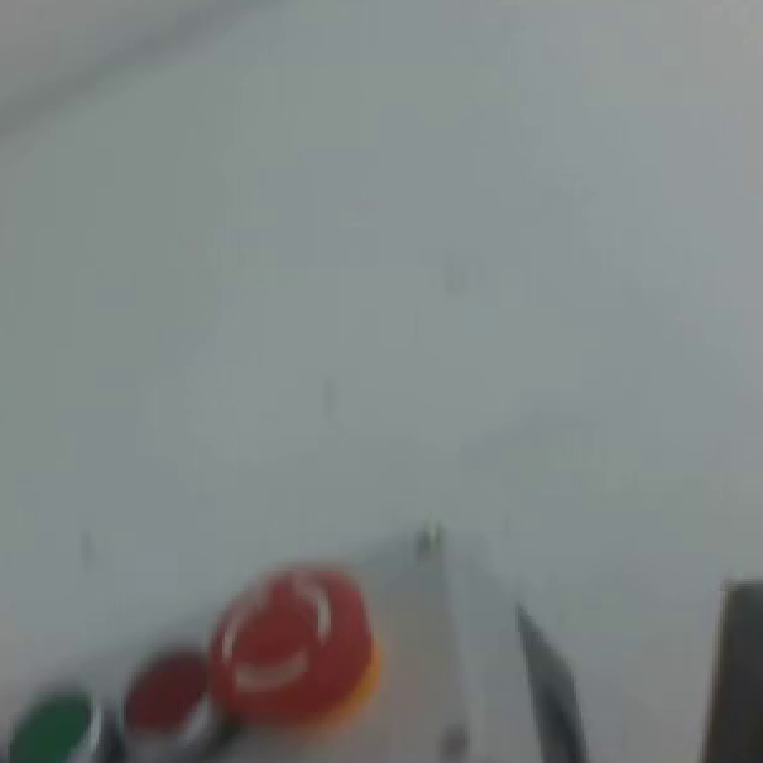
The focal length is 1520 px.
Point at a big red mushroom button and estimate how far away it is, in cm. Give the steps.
Position in the image: (294, 642)
Edges: (213, 649), (375, 649)
Apparent size = 375 - 213 = 162 px
Physical size: about 3.6 cm
Depth = focal length * physical size / apparent size = 1520 * 3.6 / 162 = 33.8 cm
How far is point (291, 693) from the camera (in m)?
0.320
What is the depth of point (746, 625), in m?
0.109
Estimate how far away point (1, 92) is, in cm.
85.6
